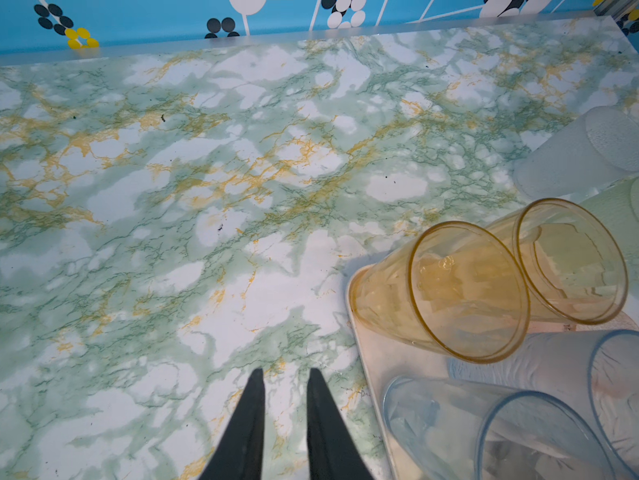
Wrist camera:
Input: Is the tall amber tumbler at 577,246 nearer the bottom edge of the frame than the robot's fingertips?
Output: No.
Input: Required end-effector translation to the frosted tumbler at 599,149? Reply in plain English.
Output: About 0.332 meters to the right, 0.025 meters up and 0.222 meters forward.
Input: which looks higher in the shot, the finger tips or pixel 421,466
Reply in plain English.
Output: The finger tips are higher in the shot.
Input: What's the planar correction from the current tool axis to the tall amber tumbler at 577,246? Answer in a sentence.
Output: The in-plane displacement from the gripper axis to the tall amber tumbler at 577,246 amounts to 0.229 meters to the right and 0.022 meters down.
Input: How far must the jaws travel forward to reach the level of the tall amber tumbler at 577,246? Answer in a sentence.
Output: I'd say 0.118 meters.
